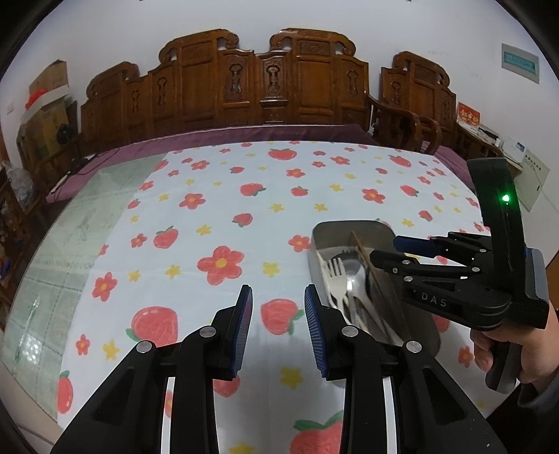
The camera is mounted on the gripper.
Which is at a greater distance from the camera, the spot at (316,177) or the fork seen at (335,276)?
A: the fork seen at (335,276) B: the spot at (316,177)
B
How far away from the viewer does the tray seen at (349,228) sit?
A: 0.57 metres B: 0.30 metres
B
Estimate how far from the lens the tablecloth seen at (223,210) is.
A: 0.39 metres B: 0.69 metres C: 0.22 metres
A
